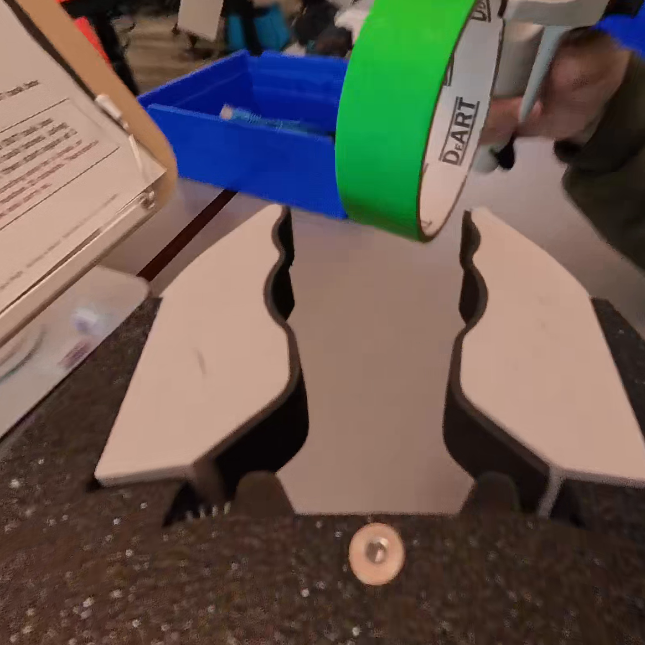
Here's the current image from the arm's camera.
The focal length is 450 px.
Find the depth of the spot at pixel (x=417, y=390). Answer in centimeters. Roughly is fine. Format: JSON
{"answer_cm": 33}
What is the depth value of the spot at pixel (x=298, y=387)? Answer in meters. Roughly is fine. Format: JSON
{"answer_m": 0.08}
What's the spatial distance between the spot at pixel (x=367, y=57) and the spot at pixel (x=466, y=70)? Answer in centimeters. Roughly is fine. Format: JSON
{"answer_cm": 7}
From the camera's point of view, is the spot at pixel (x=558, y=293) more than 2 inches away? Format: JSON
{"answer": true}
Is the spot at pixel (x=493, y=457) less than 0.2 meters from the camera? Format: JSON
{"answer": true}
